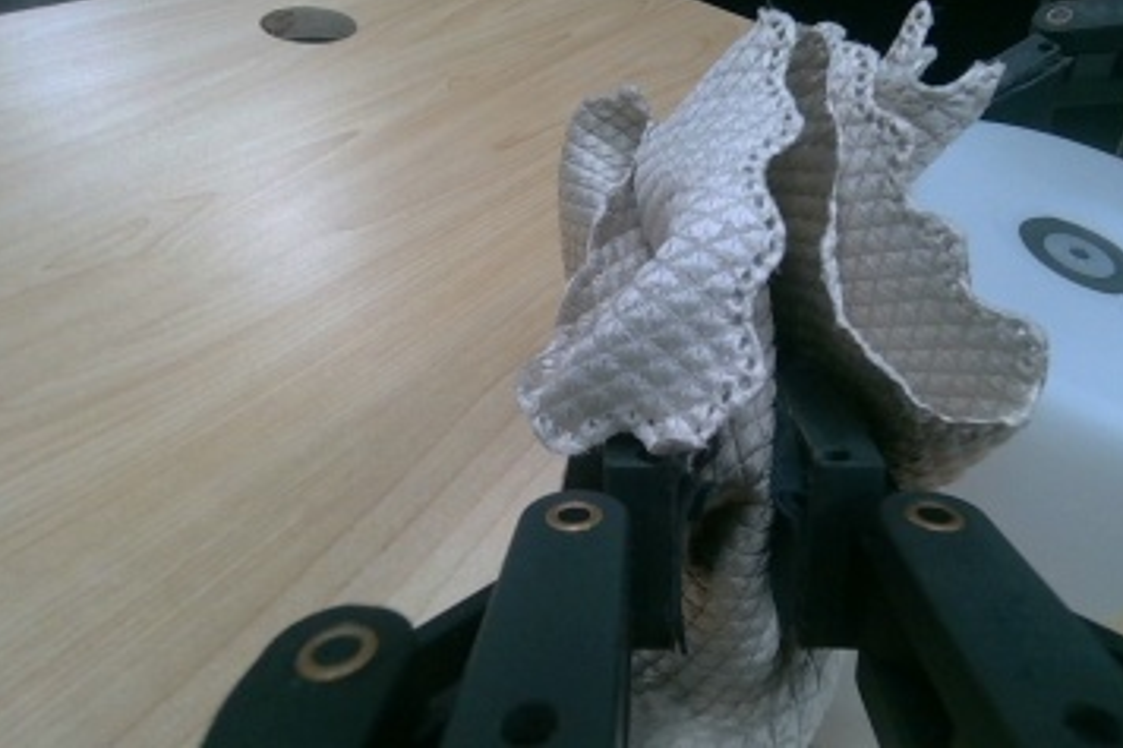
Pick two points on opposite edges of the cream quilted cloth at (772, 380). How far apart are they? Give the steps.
Physical size: about 5.8 cm
Edge pixels: (532, 421), (1039, 335)
Size in the image = sqrt((1039 - 532)^2 + (421 - 335)^2) = 514 px
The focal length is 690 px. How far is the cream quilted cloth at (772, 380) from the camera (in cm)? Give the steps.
Distance from the camera = focal length * physical size / size in the image = 690 * 5.8 / 514 = 7.8 cm
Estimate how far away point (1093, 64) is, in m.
0.141
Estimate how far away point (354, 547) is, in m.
0.179
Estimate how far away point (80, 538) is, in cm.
16.8
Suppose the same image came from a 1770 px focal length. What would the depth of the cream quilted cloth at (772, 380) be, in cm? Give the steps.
Distance from the camera = focal length * physical size / size in the image = 1770 * 5.8 / 514 = 20.0 cm
